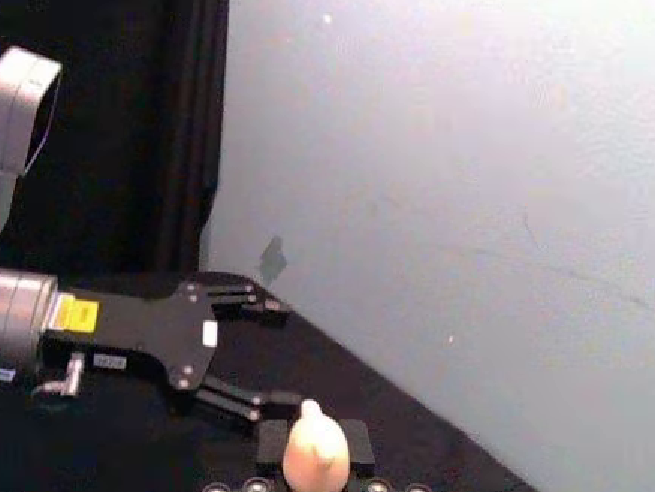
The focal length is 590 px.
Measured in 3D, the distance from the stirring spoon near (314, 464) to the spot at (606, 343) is 0.381 metres.
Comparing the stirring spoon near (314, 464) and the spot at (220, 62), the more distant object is the spot at (220, 62).
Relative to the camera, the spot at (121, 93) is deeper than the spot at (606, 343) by 0.446 metres.
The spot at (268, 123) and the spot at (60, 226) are 0.370 metres apart.
